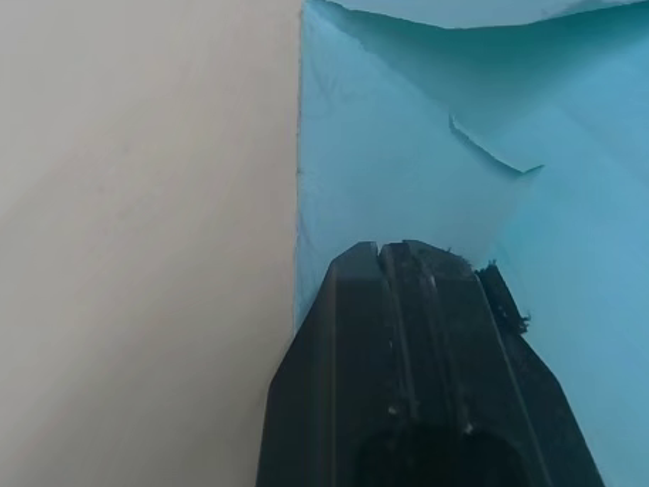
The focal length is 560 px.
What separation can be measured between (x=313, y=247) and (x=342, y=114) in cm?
2.9

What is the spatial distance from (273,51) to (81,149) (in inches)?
1.62

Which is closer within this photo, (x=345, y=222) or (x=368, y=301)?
(x=368, y=301)

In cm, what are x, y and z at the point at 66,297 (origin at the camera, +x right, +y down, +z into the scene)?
(-4.1, 0.9, 9.1)

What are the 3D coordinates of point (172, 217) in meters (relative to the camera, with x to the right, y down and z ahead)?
(-0.026, -0.004, 0.097)

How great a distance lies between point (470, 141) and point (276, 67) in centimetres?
4.1

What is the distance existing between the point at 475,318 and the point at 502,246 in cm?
3.6

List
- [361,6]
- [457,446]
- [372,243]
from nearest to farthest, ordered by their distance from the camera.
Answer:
[457,446] < [372,243] < [361,6]

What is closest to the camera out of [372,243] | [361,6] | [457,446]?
[457,446]

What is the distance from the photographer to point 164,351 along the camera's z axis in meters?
0.09

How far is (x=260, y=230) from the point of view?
0.317 feet

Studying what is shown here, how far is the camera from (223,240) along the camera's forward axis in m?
0.10

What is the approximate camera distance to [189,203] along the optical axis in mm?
98

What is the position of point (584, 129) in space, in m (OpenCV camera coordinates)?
(0.053, -0.023, 0.110)

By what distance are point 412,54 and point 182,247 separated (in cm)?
6.1

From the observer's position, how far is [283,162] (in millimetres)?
102

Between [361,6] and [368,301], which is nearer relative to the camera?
[368,301]

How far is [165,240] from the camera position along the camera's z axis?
0.10 metres

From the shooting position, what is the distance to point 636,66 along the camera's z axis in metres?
0.12

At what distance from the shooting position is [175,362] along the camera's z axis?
88mm

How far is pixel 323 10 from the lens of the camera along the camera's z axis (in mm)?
116
